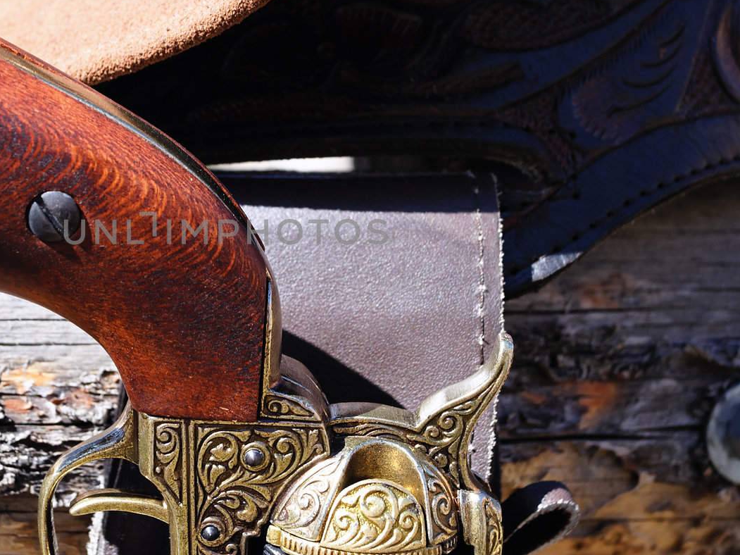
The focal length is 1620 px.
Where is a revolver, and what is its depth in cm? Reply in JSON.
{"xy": [159, 322], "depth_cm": 33.5}
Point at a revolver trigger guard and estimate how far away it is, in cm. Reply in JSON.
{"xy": [93, 502], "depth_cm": 34.3}
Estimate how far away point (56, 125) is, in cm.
32.1
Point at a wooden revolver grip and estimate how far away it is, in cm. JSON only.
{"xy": [20, 148], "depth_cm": 31.8}
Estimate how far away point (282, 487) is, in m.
0.34
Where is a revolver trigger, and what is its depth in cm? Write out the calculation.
Pixel: (119, 503)
Edge pixels: (74, 501), (165, 508)
Span in the image = sqrt((165 - 74)**2 + (508 - 501)**2) = 91 px
Physical span ~ 1.9 cm
Distance from the camera = focal length * physical span / span in the image = 1620 * 1.9 / 91 = 33.8 cm
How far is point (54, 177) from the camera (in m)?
0.32
